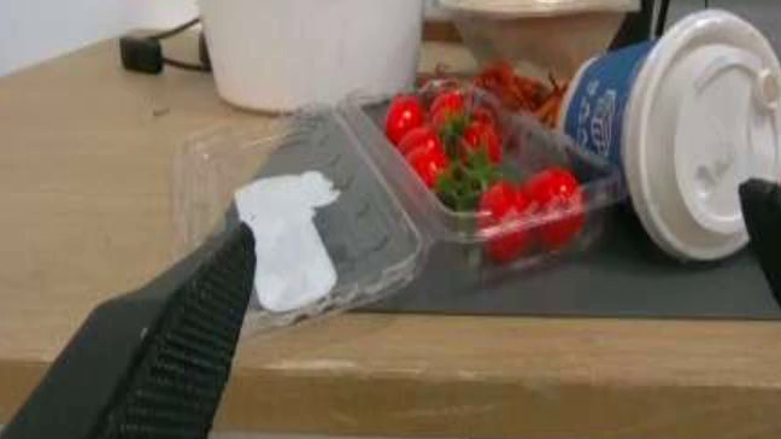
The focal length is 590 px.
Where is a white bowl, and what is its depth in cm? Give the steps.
Pixel: (306, 29)
Opposite edges: (206, 34), (421, 28)
Span in pixels = √((421 − 206)² + (34 − 28)²) = 215 px
Physical span ≈ 17.9 cm
Distance from the camera = focal length × physical span / span in pixels = 590 × 17.9 / 215 = 49.1 cm
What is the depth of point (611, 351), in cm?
22.6
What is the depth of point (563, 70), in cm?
50.0
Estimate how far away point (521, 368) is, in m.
0.217
